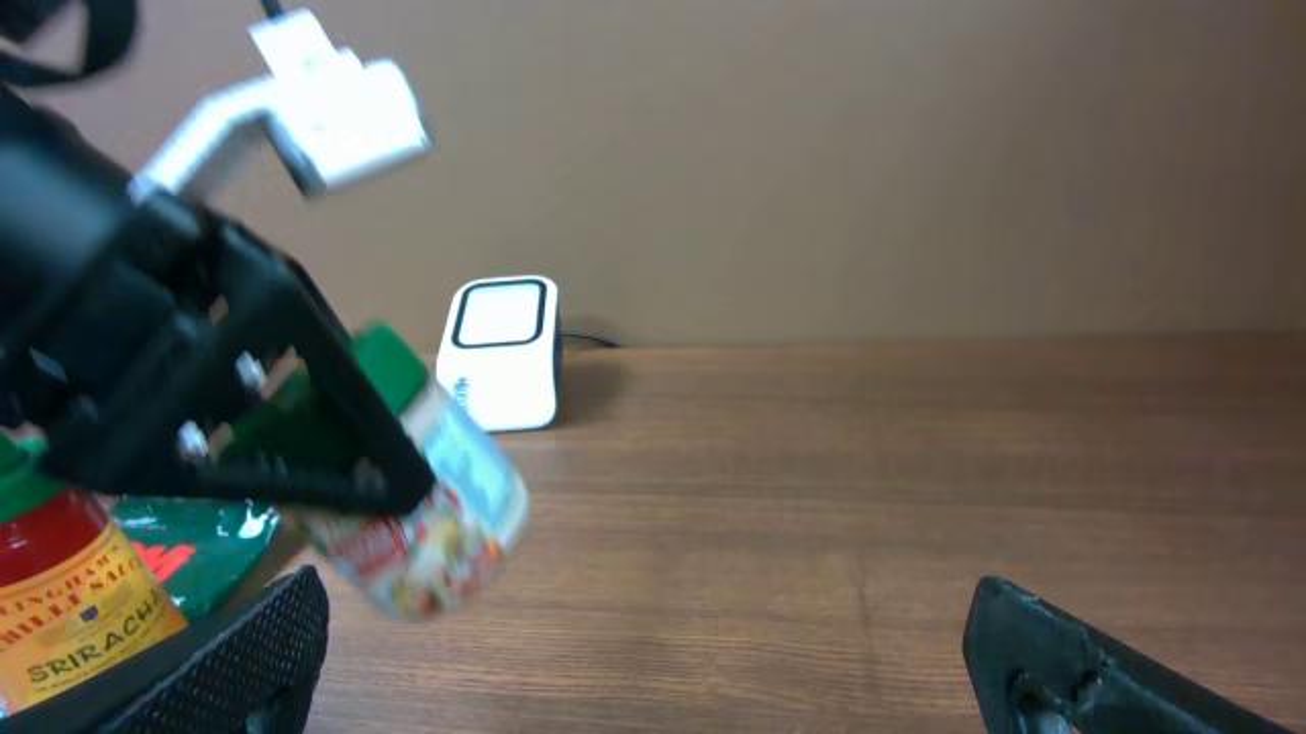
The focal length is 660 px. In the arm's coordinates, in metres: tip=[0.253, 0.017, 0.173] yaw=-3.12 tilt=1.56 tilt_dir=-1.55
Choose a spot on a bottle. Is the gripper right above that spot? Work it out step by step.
Bottle: at (88, 610)
Spot straight below the gripper: below the image
Error right in the image: about -0.199 m
Error up in the image: about 0.096 m
Image right, in the arm's axes = (cos(yaw), sin(yaw)) = (cos(-3.12), sin(-3.12)) = (-1.000, -0.022)
Image up, in the arm's axes = (-sin(yaw), cos(yaw)) = (0.022, -1.000)
Move = error right * image right + error up * image up = -0.199 * (-1.000, -0.022) + 0.096 * (0.022, -1.000) = (0.201, -0.092) m
New position = tip + move = (0.253, 0.017) + (0.201, -0.092) = (0.454, -0.075) m
Length of the move = sqrt(0.201^2 + (-0.092)^2) = 0.221 m
Lined up (within 0.02 m)? 0.221 >= 0.02, so no
